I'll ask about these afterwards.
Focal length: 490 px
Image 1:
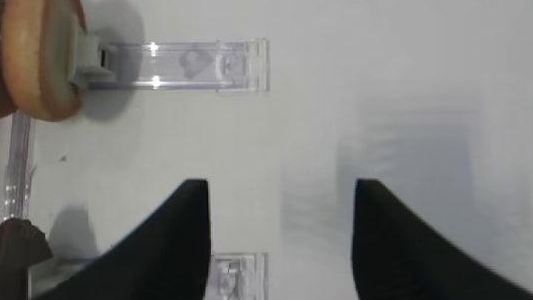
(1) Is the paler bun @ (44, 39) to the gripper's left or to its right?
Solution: Left
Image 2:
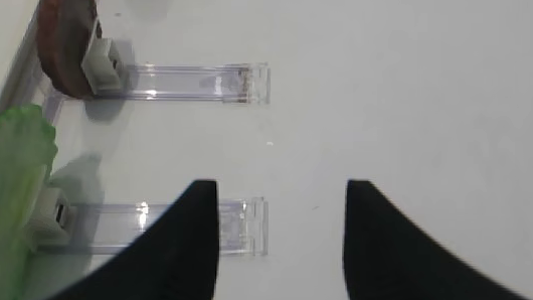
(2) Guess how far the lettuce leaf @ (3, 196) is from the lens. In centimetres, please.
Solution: Around 26.5 centimeters
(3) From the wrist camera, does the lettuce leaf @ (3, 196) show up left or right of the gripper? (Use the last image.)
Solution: Left
